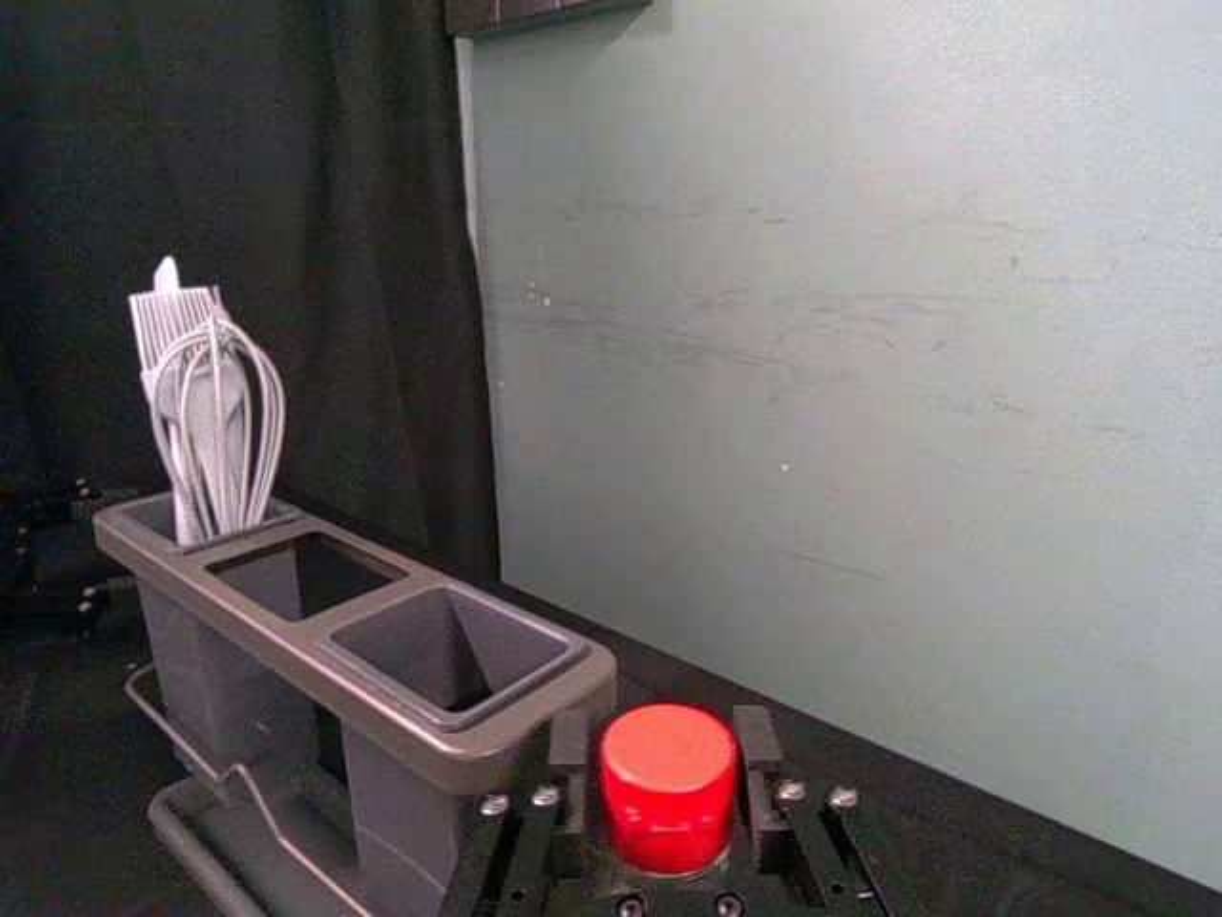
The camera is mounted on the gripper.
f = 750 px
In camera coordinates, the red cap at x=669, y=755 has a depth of 14.3 centimetres.
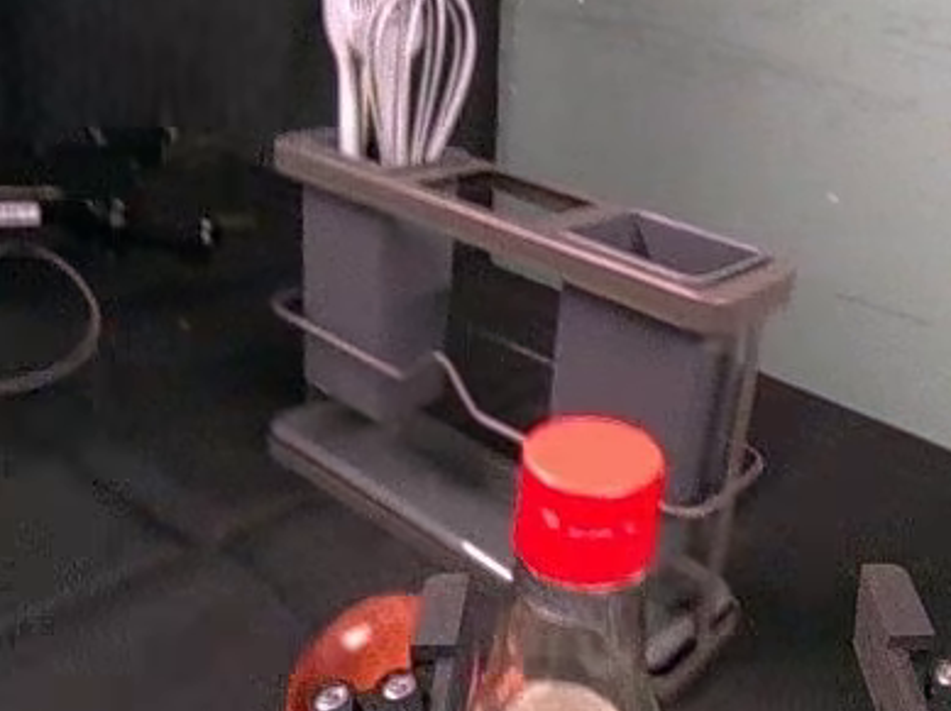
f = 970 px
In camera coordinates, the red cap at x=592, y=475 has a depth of 19.3 centimetres.
